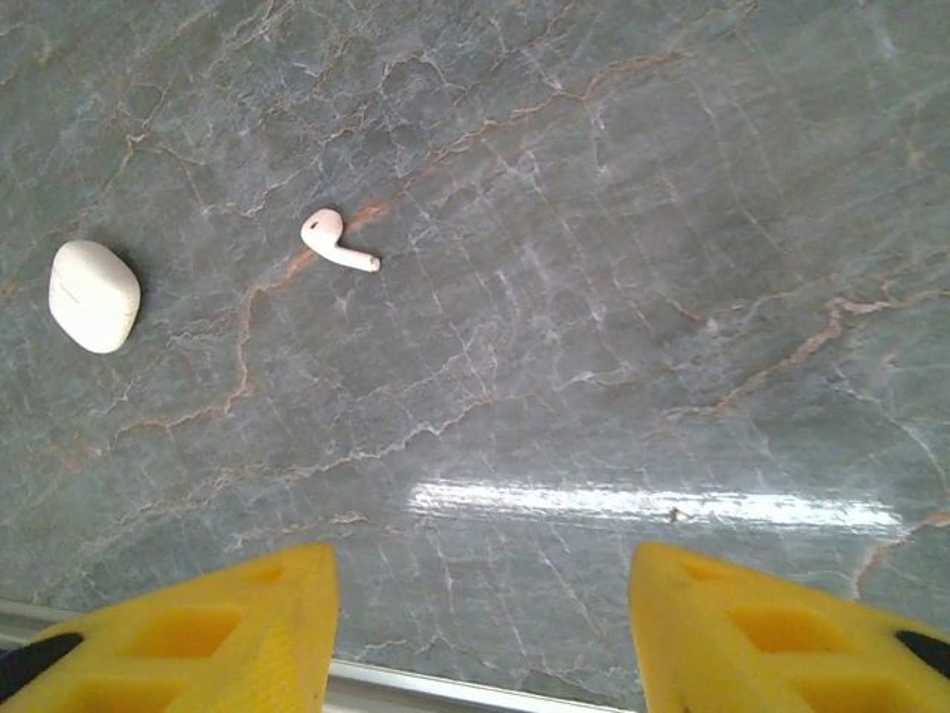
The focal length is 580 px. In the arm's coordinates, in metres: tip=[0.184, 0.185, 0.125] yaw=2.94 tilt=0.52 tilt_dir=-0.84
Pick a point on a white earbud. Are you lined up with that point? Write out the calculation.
White earbud: at (321, 230)
Spot straight below the gripper: (622, 410)
Error right in the picture ≈ -0.112 m
Error up in the picture ≈ 0.061 m
Picture right, in the arm's axes = (cos(yaw), sin(yaw)) = (cos(2.94), sin(2.94)) = (-0.980, 0.200)
Picture up, in the arm's axes = (-sin(yaw), cos(yaw)) = (-0.200, -0.980)
Move = error right × picture right + error up × picture up = -0.112 × (-0.980, 0.200) + 0.061 × (-0.200, -0.980) = (0.098, -0.082) m
New position = tip + move = (0.184, 0.185) + (0.098, -0.082) = (0.282, 0.103) m
Distance to move = √(0.098² + (-0.082)²) = 0.128 m
Lined up (within 0.02 m)? 0.128 ≥ 0.02, so no
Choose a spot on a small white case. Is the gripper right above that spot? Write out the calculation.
Small white case: at (94, 288)
Spot straight below the gripper: (622, 410)
Error right in the picture ≈ -0.226 m
Error up in the picture ≈ 0.038 m
Picture right, in the arm's axes = (cos(yaw), sin(yaw)) = (cos(2.94), sin(2.94)) = (-0.980, 0.200)
Picture up, in the arm's axes = (-sin(yaw), cos(yaw)) = (-0.200, -0.980)
Move = error right × picture right + error up × picture up = -0.226 × (-0.980, 0.200) + 0.038 × (-0.200, -0.980) = (0.214, -0.082) m
New position = tip + move = (0.184, 0.185) + (0.214, -0.082) = (0.398, 0.103) m
Distance to move = √(0.214² + (-0.082)²) = 0.229 m
Lined up (within 0.02 m)? 0.229 ≥ 0.02, so no
